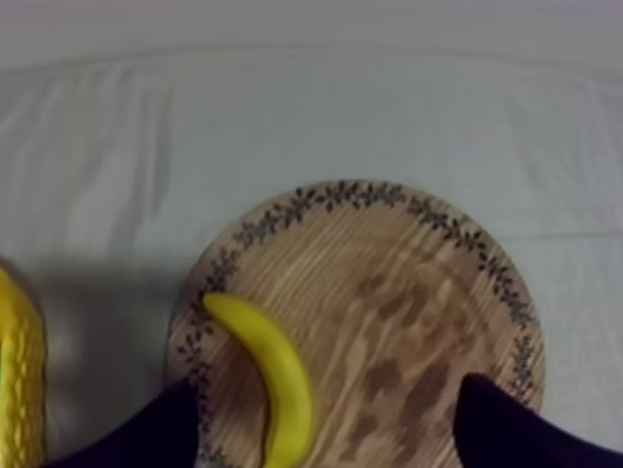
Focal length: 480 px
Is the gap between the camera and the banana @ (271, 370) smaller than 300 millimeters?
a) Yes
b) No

b)

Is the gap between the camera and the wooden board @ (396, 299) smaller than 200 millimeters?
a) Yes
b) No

b)

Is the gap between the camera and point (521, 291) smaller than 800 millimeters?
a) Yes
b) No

a)

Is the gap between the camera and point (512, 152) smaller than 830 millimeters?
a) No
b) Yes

b)

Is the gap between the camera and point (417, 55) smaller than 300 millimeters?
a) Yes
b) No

b)

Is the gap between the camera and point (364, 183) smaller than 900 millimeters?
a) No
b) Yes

b)

